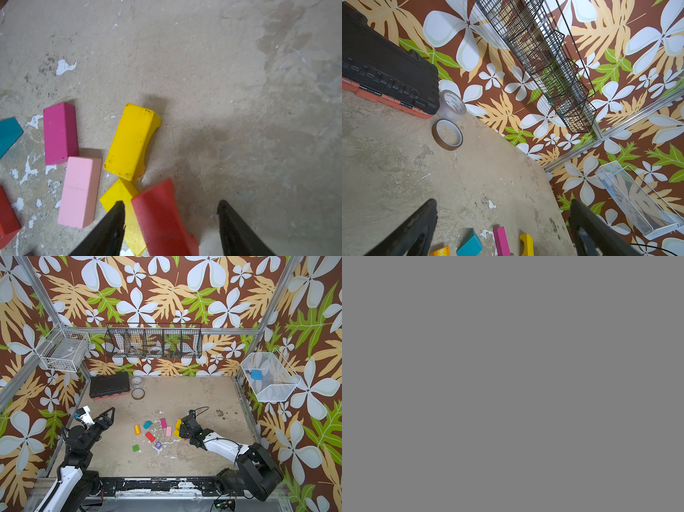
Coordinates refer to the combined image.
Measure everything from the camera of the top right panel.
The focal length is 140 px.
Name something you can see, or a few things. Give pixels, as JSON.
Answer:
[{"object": "orange block", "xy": [441, 251]}, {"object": "clear tape roll", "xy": [452, 106]}]

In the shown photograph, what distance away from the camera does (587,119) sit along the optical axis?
76.7 cm

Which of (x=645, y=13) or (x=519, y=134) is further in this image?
(x=519, y=134)

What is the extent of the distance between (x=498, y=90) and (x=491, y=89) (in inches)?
1.19

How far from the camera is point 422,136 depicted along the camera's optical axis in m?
0.34

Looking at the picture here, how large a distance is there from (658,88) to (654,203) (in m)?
0.51

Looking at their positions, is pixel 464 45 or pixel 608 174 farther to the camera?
pixel 608 174

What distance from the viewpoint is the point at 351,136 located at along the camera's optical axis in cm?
22.3

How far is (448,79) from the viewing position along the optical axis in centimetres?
51.7

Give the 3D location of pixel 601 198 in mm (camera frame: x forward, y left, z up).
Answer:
(785, -458, -341)

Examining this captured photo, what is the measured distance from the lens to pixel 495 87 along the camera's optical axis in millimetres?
580

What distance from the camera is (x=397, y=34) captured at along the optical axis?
403 millimetres

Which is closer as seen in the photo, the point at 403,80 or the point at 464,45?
the point at 403,80

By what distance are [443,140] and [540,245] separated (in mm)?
446

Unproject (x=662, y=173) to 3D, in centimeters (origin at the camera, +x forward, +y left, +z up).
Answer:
(69.0, -66.1, -18.9)

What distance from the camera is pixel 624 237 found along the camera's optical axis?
2.191 feet

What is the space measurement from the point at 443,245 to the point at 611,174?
840 millimetres

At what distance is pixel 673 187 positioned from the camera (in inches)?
25.50
